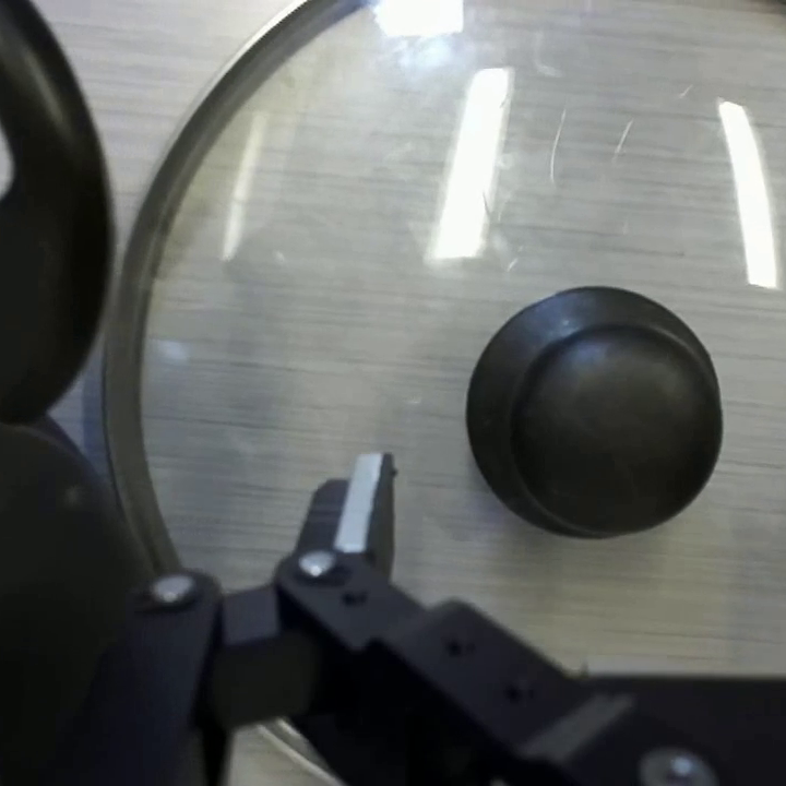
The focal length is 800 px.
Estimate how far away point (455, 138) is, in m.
0.222
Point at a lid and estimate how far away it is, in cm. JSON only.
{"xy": [581, 249], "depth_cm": 22.5}
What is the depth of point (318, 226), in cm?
22.3
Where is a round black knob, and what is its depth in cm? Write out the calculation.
Pixel: (595, 418)
Opposite edges: (469, 430), (718, 394)
Size in the image = √((718 − 469)² + (430 − 394)²) = 252 px
True size ≈ 5.9 cm
Depth = focal length × true size ÷ size in the image = 800 × 5.9 ÷ 252 = 18.7 cm
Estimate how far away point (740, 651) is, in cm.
23.8
